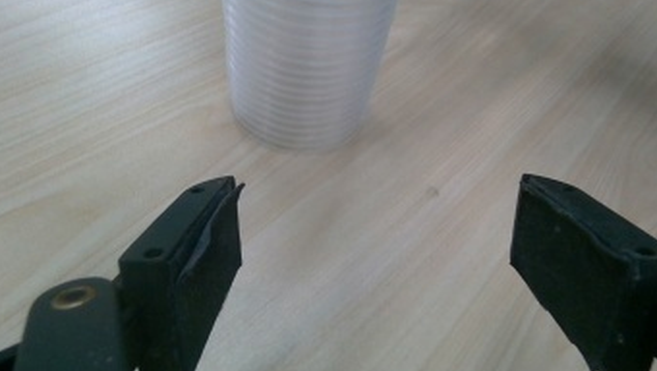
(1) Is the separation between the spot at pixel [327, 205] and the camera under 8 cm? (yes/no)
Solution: No
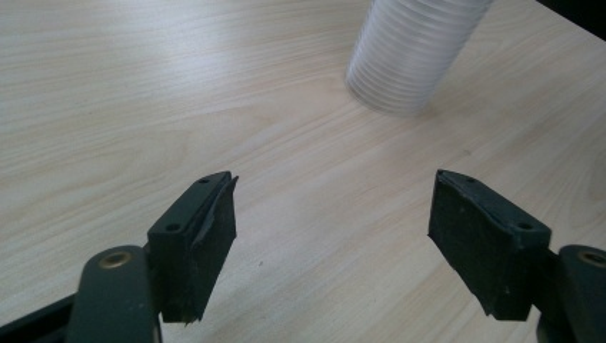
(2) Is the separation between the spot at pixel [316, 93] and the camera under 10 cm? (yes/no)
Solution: No
